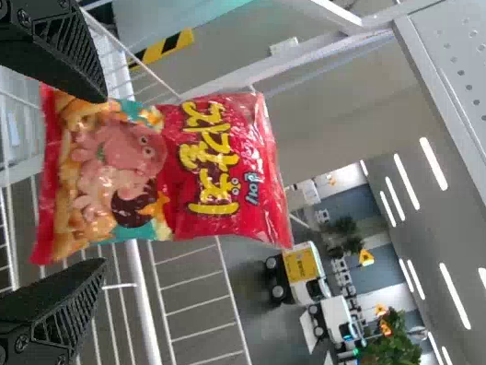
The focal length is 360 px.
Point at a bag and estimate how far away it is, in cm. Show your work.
Position in the image: (162, 170)
Endpoints: (42, 174), (282, 183)
Size in pixels = sqrt((282 - 42)**2 + (183 - 174)**2) = 240 px
Real size ~ 22.0 cm
Depth = focal length * real size / size in pixels = 360 * 22.0 / 240 = 33.0 cm
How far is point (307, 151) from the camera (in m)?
1.674
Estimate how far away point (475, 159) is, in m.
0.319
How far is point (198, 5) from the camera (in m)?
1.729
